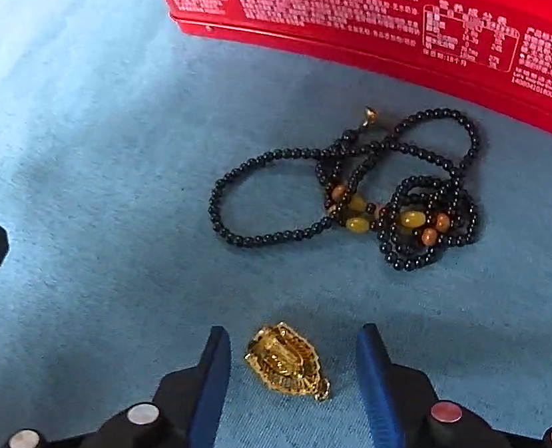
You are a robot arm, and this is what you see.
how far is it point (x=279, y=447) to point (x=492, y=37)
In inches, please.
5.9
camera to point (x=279, y=447) distance pls
In inches, please.
4.5
How far is point (x=482, y=111) from me, looking through this camera? In inches, please.
5.6
